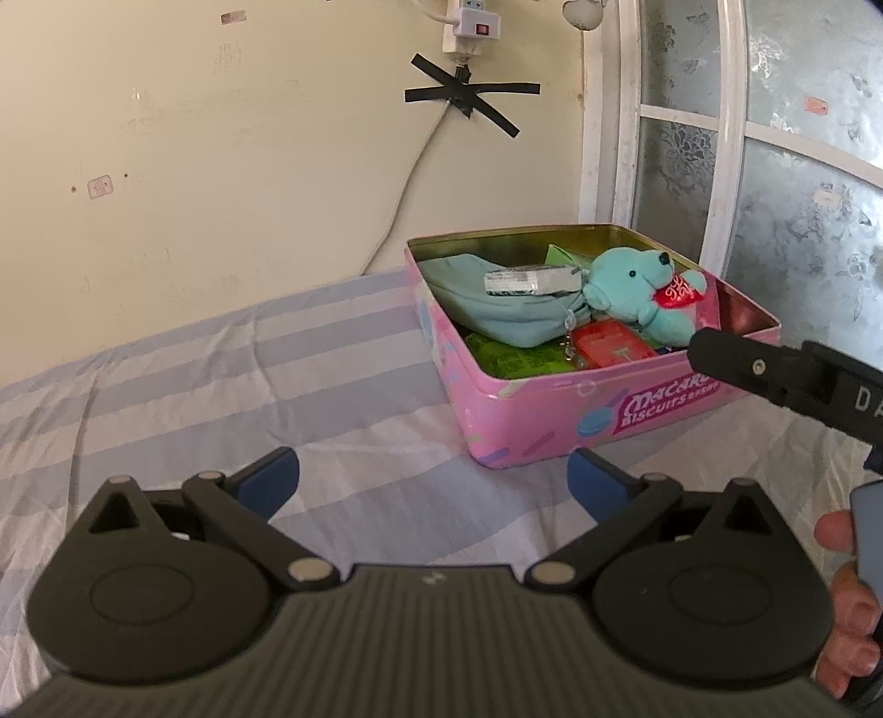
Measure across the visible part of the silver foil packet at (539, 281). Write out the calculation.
Physical size: about 7.9 cm
Edges: (483, 281), (583, 281)
Apparent size = 583 - 483 = 100 px
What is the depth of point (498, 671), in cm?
4.0
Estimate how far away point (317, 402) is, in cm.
30.7
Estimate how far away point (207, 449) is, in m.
0.264
